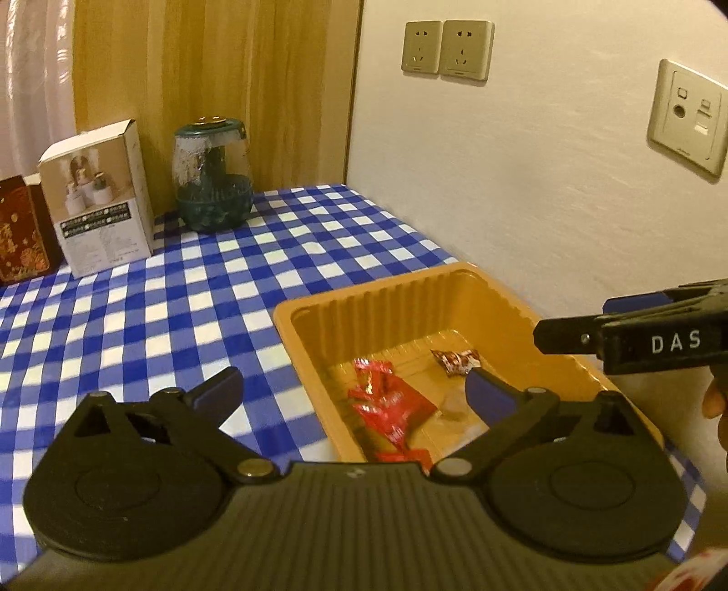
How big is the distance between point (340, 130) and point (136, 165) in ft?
1.269

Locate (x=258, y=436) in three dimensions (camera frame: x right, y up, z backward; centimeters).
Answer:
(-7.3, -11.5, -23.6)

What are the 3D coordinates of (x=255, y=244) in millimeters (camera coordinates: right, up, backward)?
(-139, 60, -464)

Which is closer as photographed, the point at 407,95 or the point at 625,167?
the point at 625,167

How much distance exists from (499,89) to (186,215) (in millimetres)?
460

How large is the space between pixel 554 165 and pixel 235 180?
1.373 ft

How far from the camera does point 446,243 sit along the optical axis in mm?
490

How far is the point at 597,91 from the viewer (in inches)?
9.02

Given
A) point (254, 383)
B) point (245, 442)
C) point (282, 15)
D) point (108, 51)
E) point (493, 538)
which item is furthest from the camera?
point (282, 15)

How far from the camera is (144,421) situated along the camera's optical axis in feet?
0.249

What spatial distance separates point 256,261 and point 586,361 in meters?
0.389

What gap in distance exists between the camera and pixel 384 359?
313 mm

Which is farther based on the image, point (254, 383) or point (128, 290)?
point (128, 290)

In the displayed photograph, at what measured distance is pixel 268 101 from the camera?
51.4cm

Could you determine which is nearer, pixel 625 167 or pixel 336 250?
pixel 625 167

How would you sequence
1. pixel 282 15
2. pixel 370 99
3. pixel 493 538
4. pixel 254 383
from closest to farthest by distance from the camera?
1. pixel 493 538
2. pixel 254 383
3. pixel 282 15
4. pixel 370 99

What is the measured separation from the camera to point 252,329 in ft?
1.085

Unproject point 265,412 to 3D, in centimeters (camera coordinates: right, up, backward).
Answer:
(-7.1, -10.1, -25.5)

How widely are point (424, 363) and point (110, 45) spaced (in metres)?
0.616

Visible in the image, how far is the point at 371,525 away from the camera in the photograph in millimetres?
45

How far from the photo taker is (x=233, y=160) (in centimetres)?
43.8

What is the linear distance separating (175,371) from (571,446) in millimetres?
307

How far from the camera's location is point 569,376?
0.237 metres
